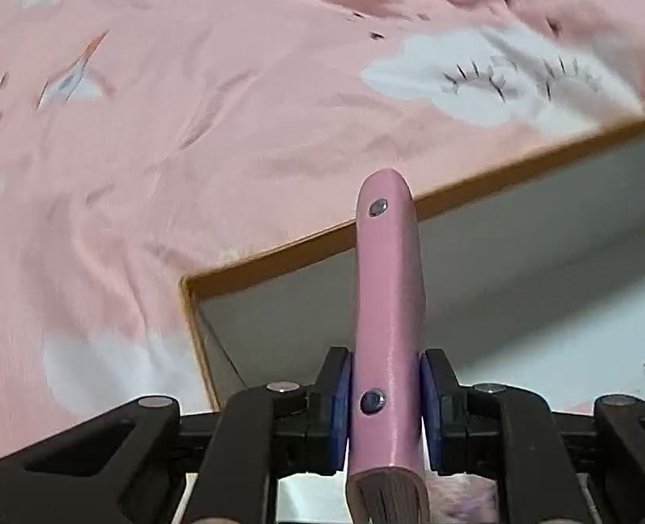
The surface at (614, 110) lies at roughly 41.9 cm from the camera.
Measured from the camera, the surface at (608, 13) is 42.8 cm away.
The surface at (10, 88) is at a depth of 55.5 cm.
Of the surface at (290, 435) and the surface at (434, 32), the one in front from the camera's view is the surface at (290, 435).
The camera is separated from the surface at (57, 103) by 51.3 cm.
